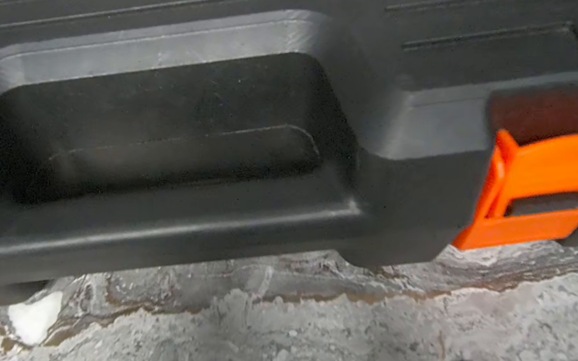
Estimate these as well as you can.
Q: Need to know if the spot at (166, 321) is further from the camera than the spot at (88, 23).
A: yes
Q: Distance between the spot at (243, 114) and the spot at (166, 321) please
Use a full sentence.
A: Going straight from the spot at (243, 114) to the spot at (166, 321) covers 78 millimetres.
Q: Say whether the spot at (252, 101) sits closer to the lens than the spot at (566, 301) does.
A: yes
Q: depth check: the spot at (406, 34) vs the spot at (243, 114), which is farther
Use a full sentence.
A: Out of the spot at (406, 34) and the spot at (243, 114), the one further from the camera is the spot at (243, 114).
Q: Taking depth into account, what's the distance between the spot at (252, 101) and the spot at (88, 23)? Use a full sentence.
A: Taking depth into account, the spot at (252, 101) and the spot at (88, 23) are 58 millimetres apart.
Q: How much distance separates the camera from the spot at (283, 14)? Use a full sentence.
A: The distance from the camera to the spot at (283, 14) comes out to 127 millimetres.
